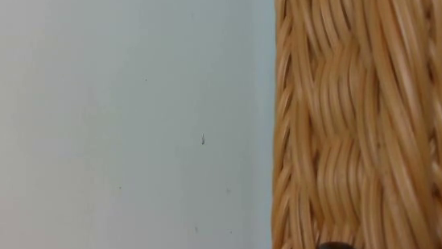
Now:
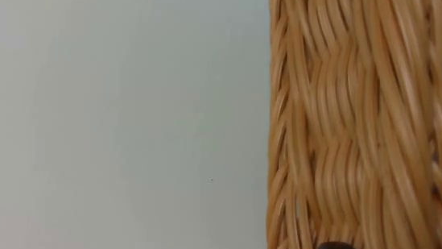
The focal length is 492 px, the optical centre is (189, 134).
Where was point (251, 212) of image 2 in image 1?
[160, 216]
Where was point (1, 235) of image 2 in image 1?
out of view
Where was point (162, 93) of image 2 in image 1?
[78, 114]
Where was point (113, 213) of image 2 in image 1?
[32, 218]
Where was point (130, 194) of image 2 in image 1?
[47, 201]
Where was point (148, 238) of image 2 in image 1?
[64, 240]
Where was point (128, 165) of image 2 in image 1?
[46, 176]
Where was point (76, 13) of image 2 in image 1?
out of view
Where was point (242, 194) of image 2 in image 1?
[152, 201]
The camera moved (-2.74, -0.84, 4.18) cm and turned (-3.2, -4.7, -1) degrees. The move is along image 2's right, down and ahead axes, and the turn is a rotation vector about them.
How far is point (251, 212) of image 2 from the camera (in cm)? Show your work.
Same point in image 1: (160, 216)
Lens distortion: small
Corrected for the turn = (160, 216) rotated by (3.2, 4.7, 1) degrees = (199, 188)
Parallax in x = 199 - 251 = -52 px
Pixels from centre = 199 - 189 = 10 px
Depth = (focal length * move right - pixels from centre * move ahead) / parallax = (492 * (-2.74) - 10 * 4.18) / (-52) = (-1348.08 - 41.8) / (-52) = -1389.88 / (-52) = 26.7 cm
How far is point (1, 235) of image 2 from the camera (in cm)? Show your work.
Same point in image 1: out of view, so can't triangulate
Estimated depth ~ 21.0 cm
